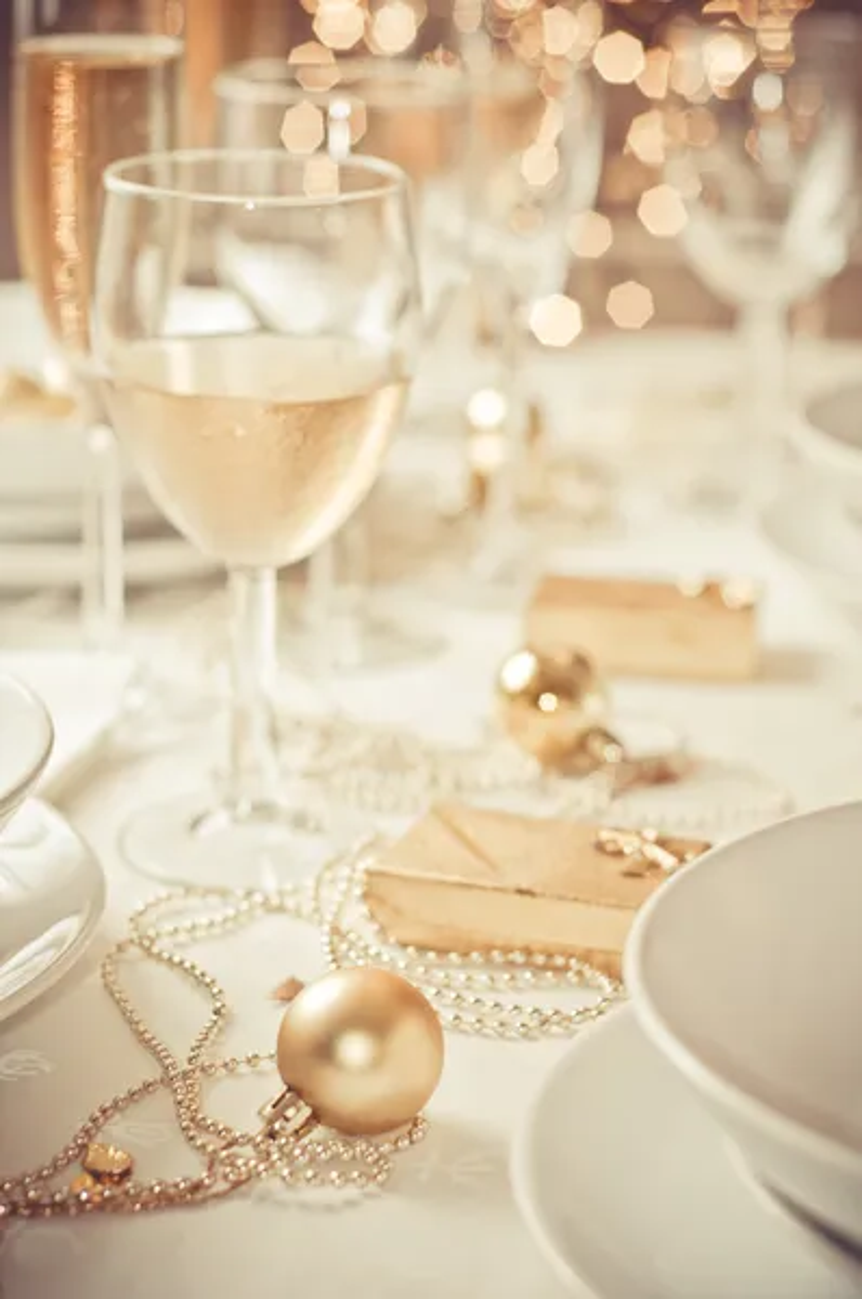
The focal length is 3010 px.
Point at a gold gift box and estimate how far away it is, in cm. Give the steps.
Position in the image: (510, 886)
Edges: (367, 877), (700, 851)
Size in the image = sqrt((700 - 367)^2 + (877 - 851)^2) = 334 px
True size: about 7.6 cm
Distance = focal length * true size / size in the image = 3010 * 7.6 / 334 = 68.5 cm
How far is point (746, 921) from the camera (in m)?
0.57
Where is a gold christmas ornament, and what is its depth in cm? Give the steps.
Position in the image: (358, 1053)
Edges: (276, 1120), (423, 996)
Size in the image = sqrt((423 - 276)^2 + (1120 - 996)^2) = 192 px
True size: about 3.9 cm
Distance = focal length * true size / size in the image = 3010 * 3.9 / 192 = 61.1 cm
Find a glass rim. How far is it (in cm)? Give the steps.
Position in the image: (260, 200)
Edges: (102, 176), (406, 180)
Size in the image = sqrt((406 - 102)^2 + (180 - 176)^2) = 304 px
True size: about 7.4 cm
Distance = focal length * true size / size in the image = 3010 * 7.4 / 304 = 73.3 cm
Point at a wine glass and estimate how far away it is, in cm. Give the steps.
Position in the image: (252, 423)
Edges: (232, 884), (265, 150)
Size in the image = sqrt((265 - 232)^2 + (884 - 150)^2) = 735 px
True size: about 18.2 cm
Distance = focal length * true size / size in the image = 3010 * 18.2 / 735 = 74.5 cm
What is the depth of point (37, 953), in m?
0.63
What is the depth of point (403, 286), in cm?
75.1
